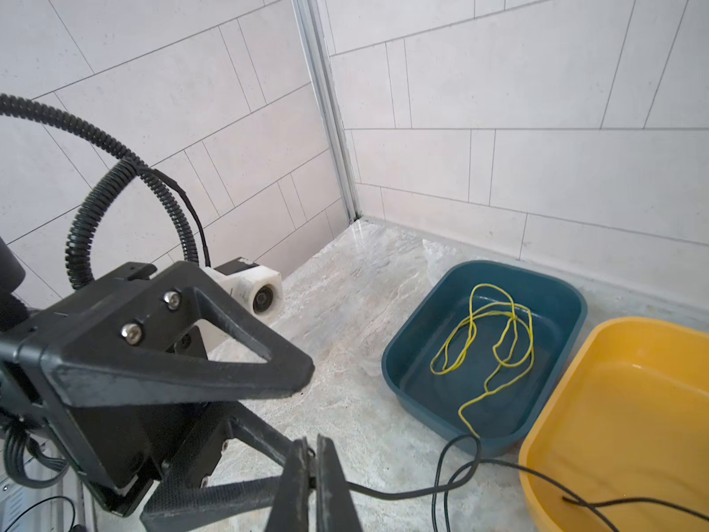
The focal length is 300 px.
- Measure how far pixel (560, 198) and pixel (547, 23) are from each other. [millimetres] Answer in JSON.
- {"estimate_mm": 209}
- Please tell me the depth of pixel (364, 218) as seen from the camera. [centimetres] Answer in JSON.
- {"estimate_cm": 81.5}
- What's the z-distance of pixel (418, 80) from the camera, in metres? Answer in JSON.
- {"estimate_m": 0.537}
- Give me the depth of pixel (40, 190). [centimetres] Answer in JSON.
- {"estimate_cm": 38.8}
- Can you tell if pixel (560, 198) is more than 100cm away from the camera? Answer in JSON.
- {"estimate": false}
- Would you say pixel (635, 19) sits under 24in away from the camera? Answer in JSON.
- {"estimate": true}
